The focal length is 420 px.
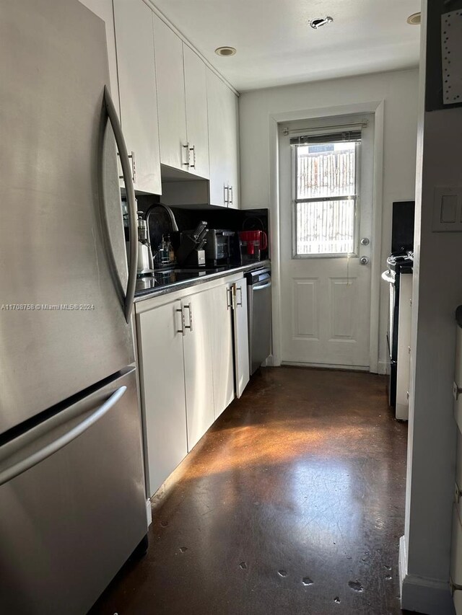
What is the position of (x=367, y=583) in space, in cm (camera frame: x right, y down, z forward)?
(44, 90, 137)

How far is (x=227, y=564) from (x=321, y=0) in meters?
2.57

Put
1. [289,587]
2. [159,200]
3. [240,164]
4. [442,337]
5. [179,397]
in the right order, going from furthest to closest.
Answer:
[240,164], [159,200], [179,397], [289,587], [442,337]

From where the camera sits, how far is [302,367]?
369 centimetres

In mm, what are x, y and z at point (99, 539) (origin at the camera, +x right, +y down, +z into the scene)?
(-388, 685, 1247)

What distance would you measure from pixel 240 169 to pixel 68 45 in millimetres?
2565

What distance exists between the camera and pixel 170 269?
2.88 m

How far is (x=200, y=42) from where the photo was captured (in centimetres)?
252

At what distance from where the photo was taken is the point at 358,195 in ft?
11.1

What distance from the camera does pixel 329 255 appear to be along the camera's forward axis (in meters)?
3.52

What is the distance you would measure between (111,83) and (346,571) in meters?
2.05

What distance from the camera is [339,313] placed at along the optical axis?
3.57m

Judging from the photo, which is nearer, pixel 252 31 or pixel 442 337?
pixel 442 337

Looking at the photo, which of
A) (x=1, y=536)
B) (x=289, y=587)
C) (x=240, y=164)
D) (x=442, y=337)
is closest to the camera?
(x=1, y=536)

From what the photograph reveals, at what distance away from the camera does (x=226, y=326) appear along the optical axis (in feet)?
8.48

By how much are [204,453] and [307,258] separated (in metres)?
1.95

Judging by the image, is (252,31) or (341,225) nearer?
(252,31)

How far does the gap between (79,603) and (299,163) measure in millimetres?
3243

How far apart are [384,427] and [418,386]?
4.71ft

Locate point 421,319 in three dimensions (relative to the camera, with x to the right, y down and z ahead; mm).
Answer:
(517, 31, 1146)

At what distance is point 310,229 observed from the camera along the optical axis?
356cm

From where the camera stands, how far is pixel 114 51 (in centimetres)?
178

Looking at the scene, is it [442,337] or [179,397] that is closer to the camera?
[442,337]
